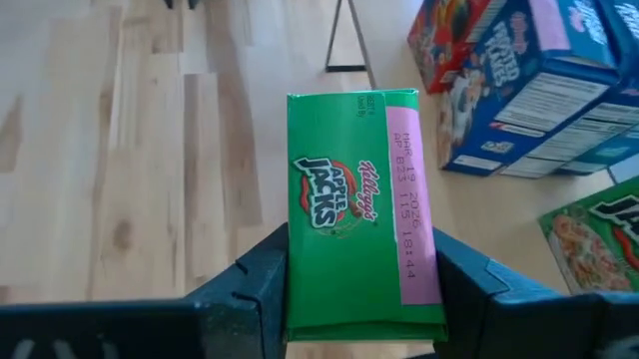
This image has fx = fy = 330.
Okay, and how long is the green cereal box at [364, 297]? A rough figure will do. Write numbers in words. Seven centimetres
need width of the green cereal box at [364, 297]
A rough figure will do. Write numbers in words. Four centimetres
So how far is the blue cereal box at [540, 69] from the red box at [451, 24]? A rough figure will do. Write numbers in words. Eleven centimetres
